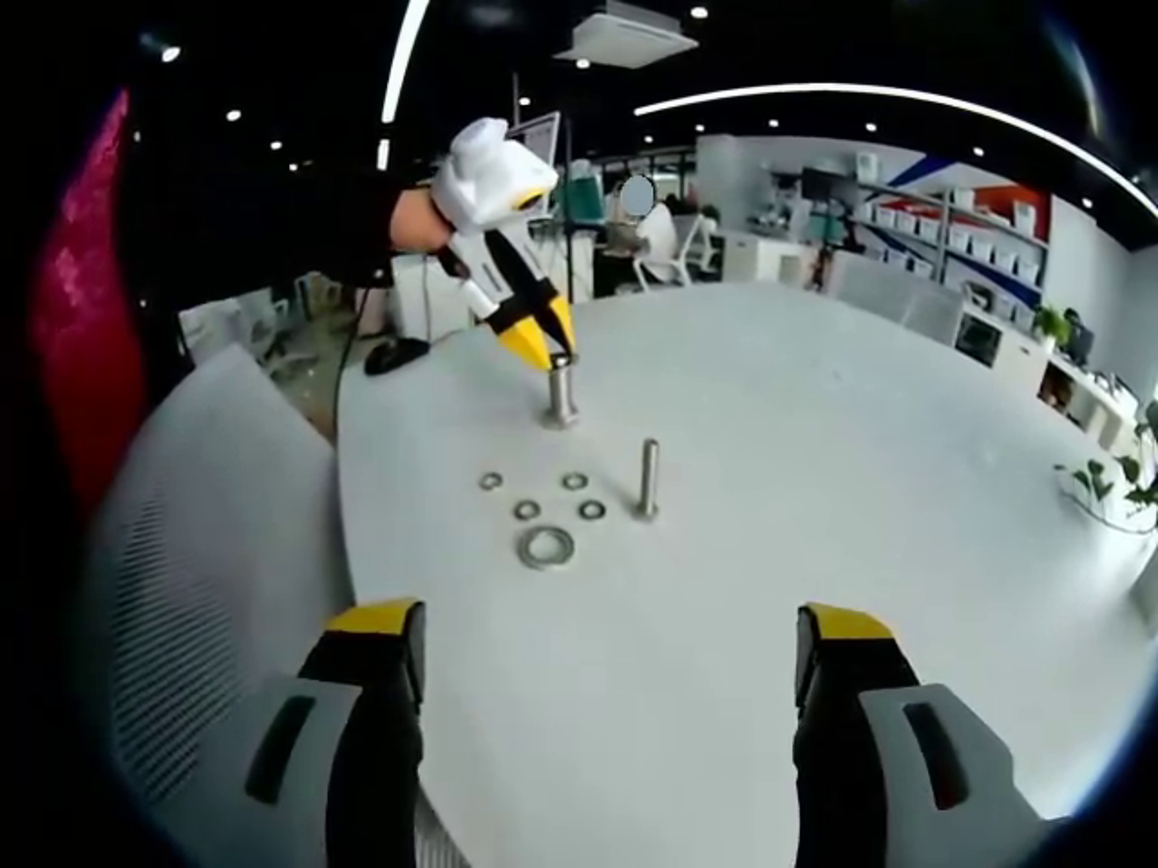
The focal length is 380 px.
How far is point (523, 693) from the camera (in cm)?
15.7
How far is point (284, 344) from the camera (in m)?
2.942
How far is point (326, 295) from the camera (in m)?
3.665
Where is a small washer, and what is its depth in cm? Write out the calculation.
Position in the image: (532, 534)
Edges: (518, 547), (574, 547)
Apparent size = 574 - 518 = 56 px
Real size ≈ 3.6 cm
Distance = focal length · real size / apparent size = 380 · 3.6 / 56 = 24.4 cm
